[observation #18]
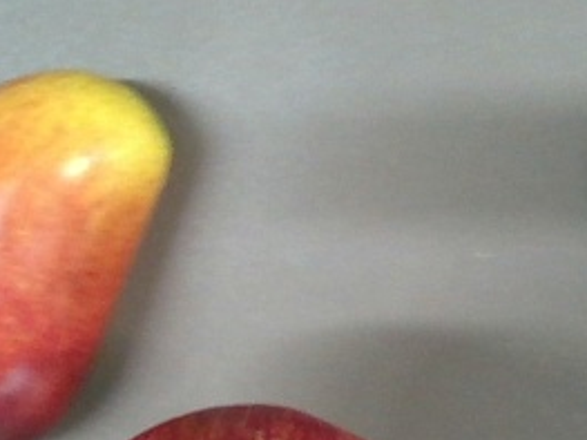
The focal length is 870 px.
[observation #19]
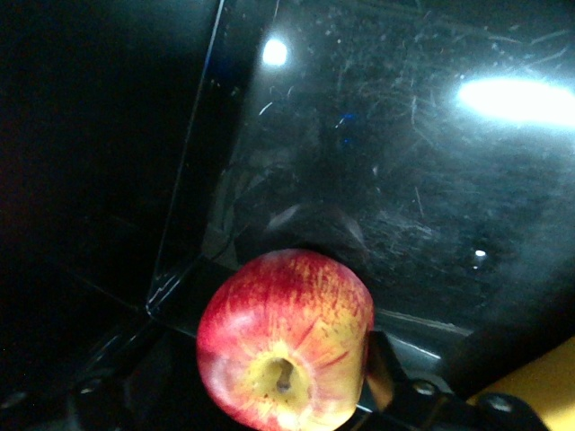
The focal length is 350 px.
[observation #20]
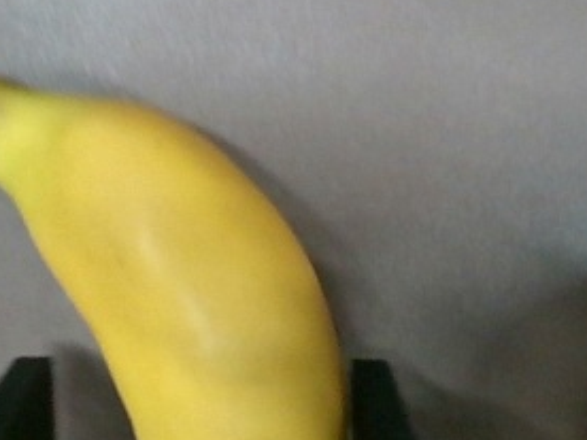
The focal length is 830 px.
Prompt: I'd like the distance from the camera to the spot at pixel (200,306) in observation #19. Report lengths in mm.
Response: 199

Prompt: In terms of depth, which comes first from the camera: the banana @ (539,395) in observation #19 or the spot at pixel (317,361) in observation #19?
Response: spot at pixel (317,361) in observation #19

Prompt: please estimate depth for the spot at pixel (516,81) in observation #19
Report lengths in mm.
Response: 137

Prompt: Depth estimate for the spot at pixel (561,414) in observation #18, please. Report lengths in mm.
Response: 246

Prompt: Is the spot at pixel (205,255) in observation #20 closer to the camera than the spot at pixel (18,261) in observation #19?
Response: nope

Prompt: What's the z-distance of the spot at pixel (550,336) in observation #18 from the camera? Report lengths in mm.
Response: 245

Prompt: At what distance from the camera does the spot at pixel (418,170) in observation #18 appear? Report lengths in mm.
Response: 247

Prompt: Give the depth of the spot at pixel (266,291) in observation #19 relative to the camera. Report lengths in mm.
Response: 125

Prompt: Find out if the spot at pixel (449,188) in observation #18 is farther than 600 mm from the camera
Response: nope

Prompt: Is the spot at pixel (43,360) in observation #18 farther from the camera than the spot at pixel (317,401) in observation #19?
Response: yep

